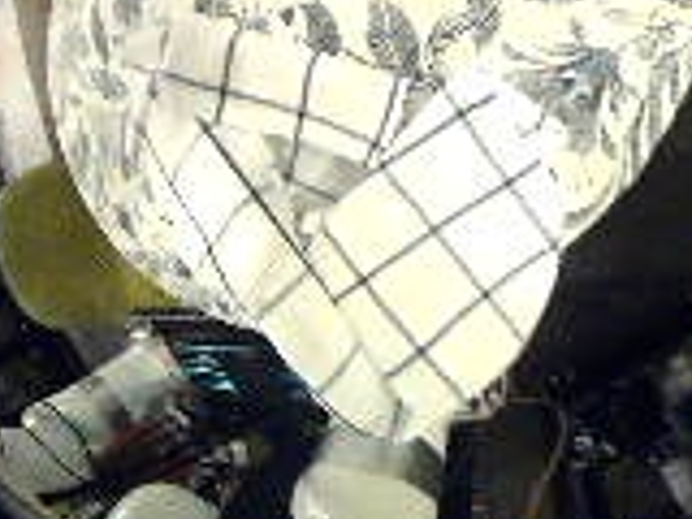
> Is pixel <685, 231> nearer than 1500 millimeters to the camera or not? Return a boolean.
True
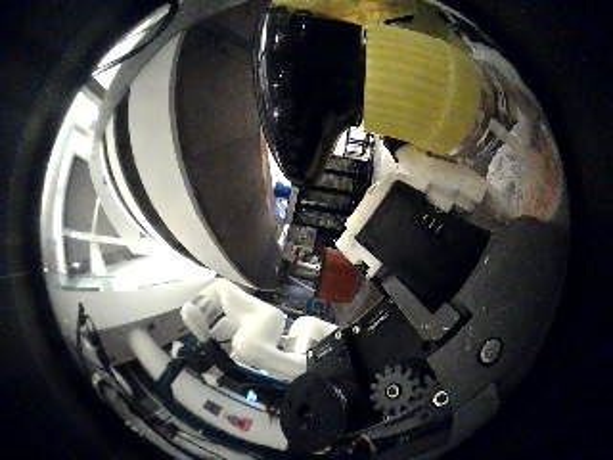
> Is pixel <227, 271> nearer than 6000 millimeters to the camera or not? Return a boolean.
True
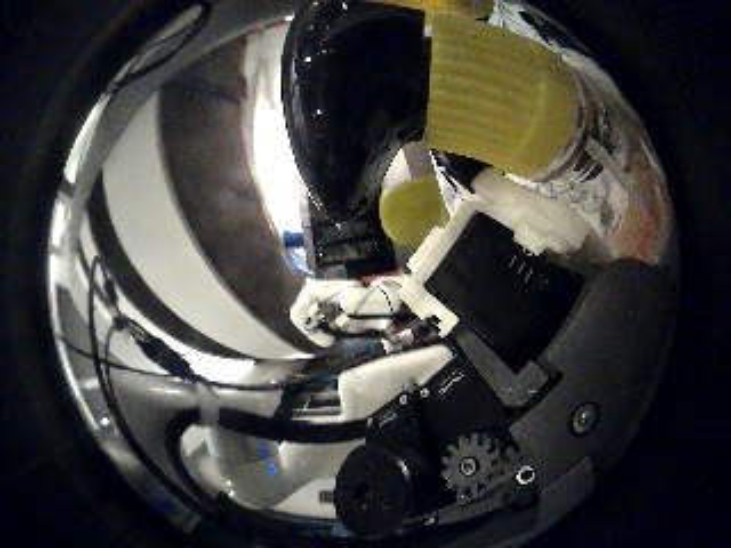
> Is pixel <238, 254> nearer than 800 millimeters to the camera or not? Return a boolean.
False
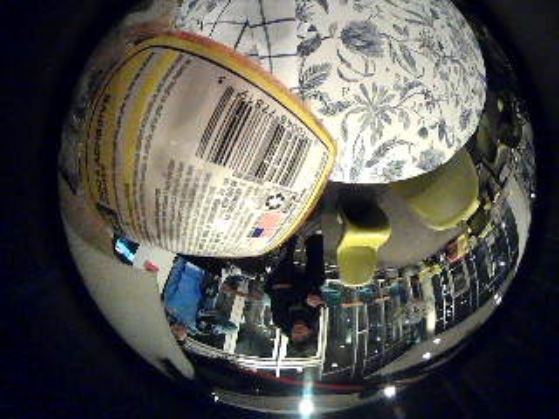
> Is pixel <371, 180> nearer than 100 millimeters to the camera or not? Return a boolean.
False
